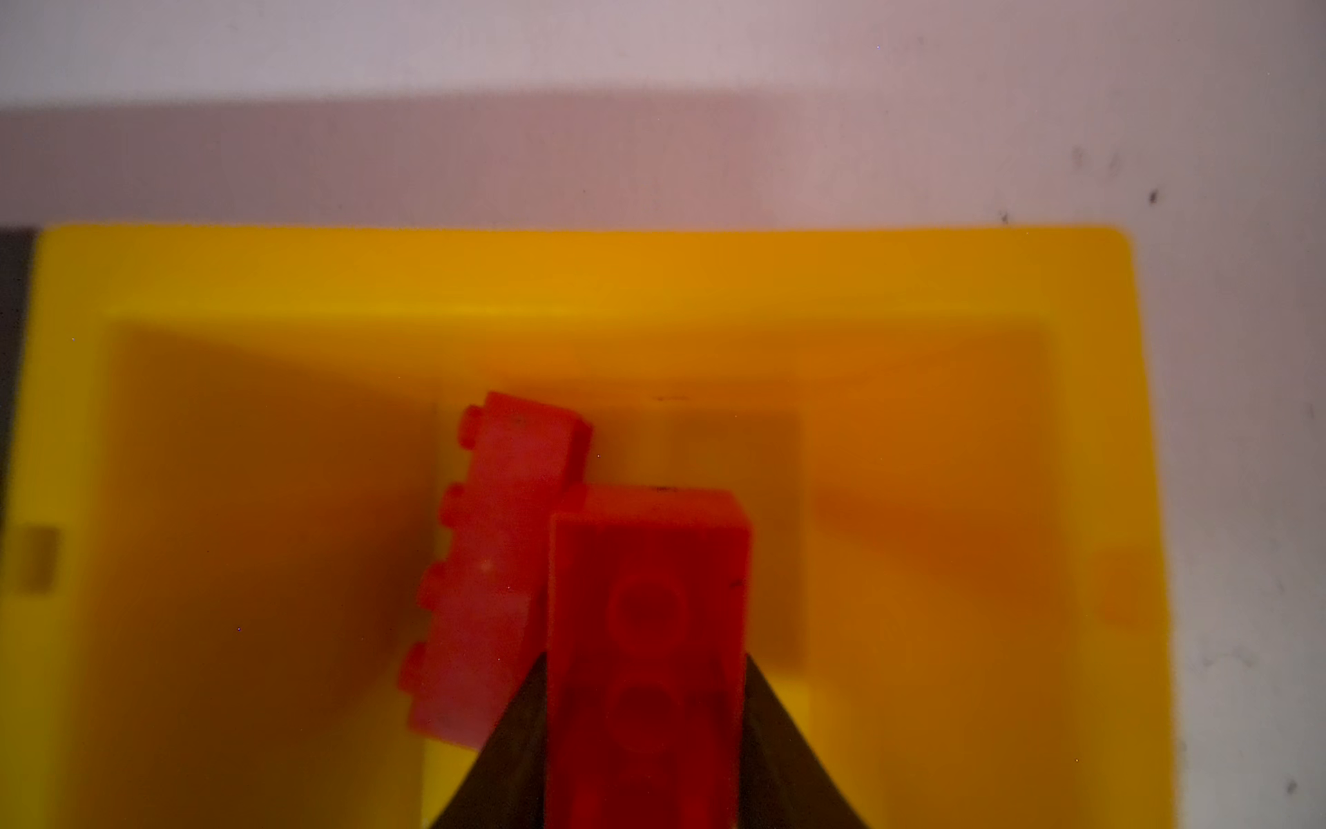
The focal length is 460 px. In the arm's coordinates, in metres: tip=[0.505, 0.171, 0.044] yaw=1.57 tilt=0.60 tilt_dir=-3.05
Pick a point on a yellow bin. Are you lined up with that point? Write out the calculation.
Yellow bin: pixel (933, 287)
Where the gripper would land if lowered straight down: (631, 677)
Error right in the image ≈ 0.037 m
Error up in the image ≈ 0.057 m
Image right, in the arm's axes = (cos(yaw), sin(yaw)) = (cos(1.57), sin(1.57)) = (0.001, 1.000)
Image up, in the arm's axes = (-sin(yaw), cos(yaw)) = (-1.000, 0.001)
Move = error right × image right + error up × image up = 0.037 × (0.001, 1.000) + 0.057 × (-1.000, 0.001) = (-0.057, 0.037) m
Goal = tip + move = (0.505, 0.171) + (-0.057, 0.037) = (0.448, 0.208) m
Length of the move = √((-0.057)² + 0.037²) = 0.068 m
Lined up (within 0.02 m)? 0.068 ≥ 0.02, so no
